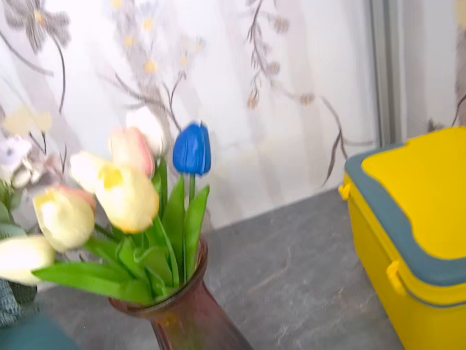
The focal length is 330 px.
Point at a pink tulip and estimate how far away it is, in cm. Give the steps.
Pixel: (129, 148)
Edge pixels: (112, 159), (149, 149)
Apparent size = √((149 − 112)² + (159 − 149)²) = 38 px
Actual size ≈ 3.0 cm
Depth = focal length × actual size ÷ apparent size = 330 × 3.0 ÷ 38 = 26.1 cm
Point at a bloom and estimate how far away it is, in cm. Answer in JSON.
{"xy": [17, 256], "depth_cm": 23.0}
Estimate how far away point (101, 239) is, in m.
0.246
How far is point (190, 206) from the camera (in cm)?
27.5
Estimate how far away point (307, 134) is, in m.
0.639
